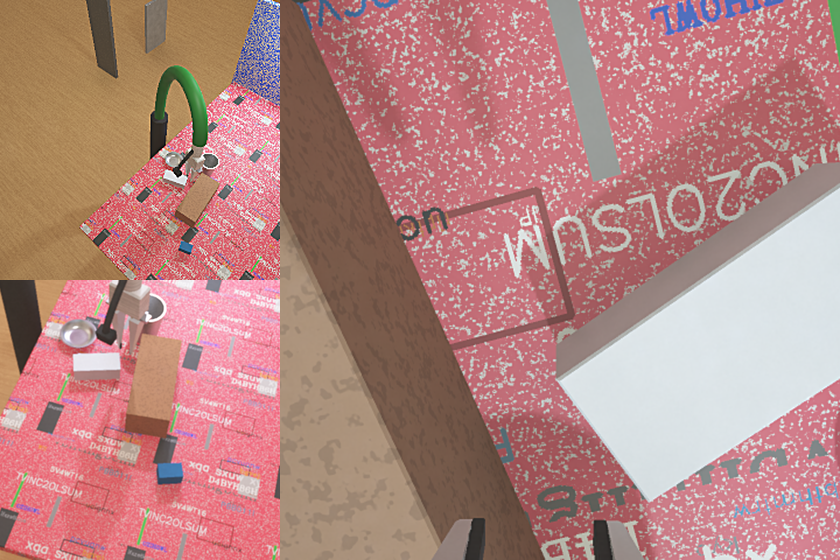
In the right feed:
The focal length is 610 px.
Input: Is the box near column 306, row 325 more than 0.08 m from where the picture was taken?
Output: Yes.
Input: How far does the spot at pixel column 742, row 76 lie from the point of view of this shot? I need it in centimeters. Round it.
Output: Approx. 19 cm.
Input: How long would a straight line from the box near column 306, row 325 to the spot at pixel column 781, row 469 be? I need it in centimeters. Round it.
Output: Approx. 16 cm.
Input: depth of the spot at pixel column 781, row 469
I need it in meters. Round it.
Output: Approx. 0.21 m.
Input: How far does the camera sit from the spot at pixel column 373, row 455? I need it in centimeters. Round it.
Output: Approx. 13 cm.
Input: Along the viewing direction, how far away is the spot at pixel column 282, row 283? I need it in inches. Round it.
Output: Approx. 5 in.
